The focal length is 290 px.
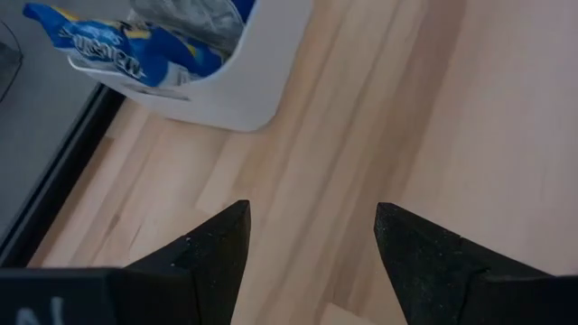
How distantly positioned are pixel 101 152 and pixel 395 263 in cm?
28.3

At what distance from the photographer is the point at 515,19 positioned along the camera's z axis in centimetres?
20.3

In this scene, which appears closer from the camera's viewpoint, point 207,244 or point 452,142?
point 207,244

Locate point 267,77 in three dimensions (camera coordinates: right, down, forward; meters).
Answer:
(-0.017, -0.063, 0.208)

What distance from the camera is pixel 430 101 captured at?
0.201 m

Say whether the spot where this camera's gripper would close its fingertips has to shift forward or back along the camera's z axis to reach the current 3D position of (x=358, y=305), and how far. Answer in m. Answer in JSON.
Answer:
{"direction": "forward", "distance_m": 0.064}

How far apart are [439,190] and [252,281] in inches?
5.29

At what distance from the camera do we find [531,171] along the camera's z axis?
17.1 cm

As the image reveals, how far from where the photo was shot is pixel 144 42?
152 millimetres

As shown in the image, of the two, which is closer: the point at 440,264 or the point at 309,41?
the point at 440,264

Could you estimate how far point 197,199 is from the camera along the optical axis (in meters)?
0.228

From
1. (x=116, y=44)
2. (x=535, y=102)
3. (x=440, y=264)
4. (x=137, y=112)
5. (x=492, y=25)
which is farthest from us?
(x=137, y=112)

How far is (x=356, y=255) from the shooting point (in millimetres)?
183

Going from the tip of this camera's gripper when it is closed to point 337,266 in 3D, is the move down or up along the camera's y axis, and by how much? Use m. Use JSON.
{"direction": "down", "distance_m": 0.045}

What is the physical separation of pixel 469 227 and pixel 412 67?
118mm

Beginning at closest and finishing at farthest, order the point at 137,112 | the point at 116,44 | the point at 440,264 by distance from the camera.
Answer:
1. the point at 440,264
2. the point at 116,44
3. the point at 137,112

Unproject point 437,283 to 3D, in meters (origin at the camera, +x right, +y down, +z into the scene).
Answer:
(0.035, 0.028, 0.070)

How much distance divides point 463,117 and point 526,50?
64 millimetres

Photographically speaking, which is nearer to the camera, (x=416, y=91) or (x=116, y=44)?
(x=116, y=44)

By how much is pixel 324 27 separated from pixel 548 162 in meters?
0.185

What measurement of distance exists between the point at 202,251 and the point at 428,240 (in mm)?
55

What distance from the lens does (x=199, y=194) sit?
22.9 cm

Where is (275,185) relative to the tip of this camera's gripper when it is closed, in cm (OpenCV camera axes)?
(-2.2, -0.4, 10.4)

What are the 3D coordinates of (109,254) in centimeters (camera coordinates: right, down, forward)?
(-14.7, 7.2, 23.4)

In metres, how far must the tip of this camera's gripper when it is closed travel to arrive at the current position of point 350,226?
0.087

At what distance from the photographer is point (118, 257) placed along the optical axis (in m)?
0.231

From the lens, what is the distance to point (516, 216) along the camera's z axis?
16.6 centimetres
